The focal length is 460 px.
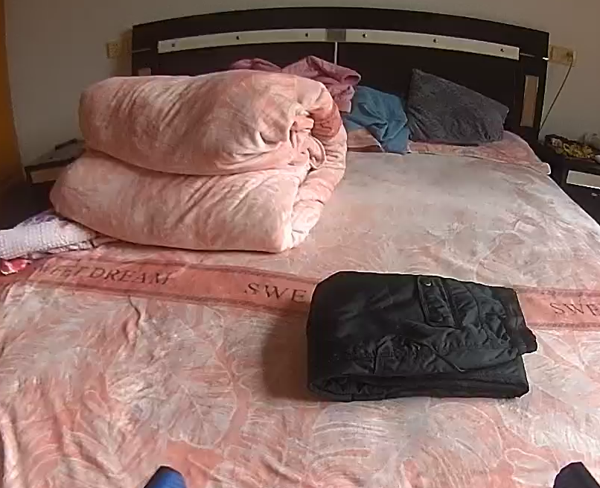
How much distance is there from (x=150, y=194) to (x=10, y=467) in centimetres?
70.9

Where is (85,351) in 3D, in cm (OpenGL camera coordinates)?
(-38.5, -16.9, -72.7)

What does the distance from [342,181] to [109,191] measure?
0.691 m

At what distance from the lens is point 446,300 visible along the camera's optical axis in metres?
0.686

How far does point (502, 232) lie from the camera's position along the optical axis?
1.090 metres

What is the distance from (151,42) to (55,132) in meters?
0.813

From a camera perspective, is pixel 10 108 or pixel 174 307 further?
pixel 10 108

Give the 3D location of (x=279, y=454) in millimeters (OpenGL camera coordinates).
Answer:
(-31, -260, -527)

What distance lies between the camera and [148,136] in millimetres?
1074

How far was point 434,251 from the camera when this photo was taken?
100.3 cm

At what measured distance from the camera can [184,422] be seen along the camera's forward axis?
583 millimetres

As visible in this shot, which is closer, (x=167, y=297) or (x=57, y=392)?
(x=57, y=392)

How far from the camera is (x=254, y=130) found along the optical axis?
0.989 metres

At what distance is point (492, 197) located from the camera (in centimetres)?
131.3

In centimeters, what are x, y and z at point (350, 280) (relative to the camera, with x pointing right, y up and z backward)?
(8.3, -6.0, -74.5)

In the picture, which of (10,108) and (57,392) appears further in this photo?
(10,108)

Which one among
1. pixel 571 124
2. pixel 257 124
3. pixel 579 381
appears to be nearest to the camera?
pixel 579 381

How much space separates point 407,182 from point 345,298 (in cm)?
80.8

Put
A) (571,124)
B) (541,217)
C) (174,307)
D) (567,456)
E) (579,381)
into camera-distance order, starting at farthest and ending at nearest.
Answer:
(571,124)
(541,217)
(174,307)
(579,381)
(567,456)

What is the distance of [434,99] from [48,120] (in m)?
2.125

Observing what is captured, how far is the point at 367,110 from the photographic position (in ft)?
5.870

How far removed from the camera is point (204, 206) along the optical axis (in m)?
1.035

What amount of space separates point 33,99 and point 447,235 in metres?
2.499
